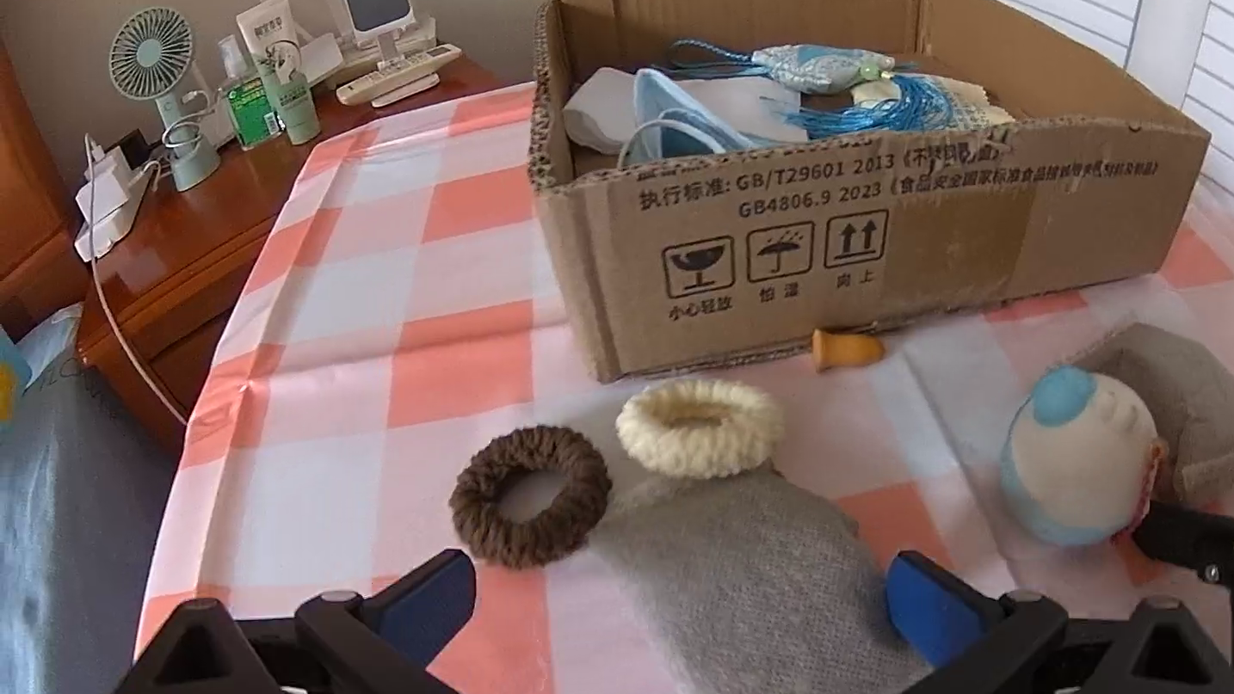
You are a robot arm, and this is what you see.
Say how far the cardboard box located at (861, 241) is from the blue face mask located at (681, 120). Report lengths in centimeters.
approx. 7.9 centimeters
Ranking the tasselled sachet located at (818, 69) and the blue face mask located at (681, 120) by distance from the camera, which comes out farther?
the tasselled sachet
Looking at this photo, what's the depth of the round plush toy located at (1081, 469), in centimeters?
approx. 13.7 centimeters
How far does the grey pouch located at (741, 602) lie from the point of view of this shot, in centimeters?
approx. 14.6 centimeters
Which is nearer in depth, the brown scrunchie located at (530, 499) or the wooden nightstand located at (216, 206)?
the brown scrunchie
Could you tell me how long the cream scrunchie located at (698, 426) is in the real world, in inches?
approx. 1.9 inches
